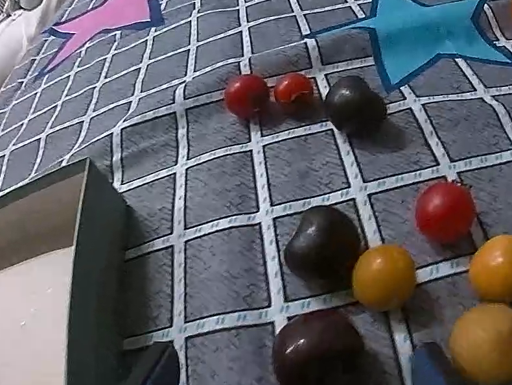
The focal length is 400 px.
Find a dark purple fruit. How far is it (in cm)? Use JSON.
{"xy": [317, 350], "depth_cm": 11.1}
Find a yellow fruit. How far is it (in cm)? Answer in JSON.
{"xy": [490, 342], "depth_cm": 9.8}
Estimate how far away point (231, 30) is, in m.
0.252
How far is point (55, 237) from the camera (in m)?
0.177
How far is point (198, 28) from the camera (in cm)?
26.7
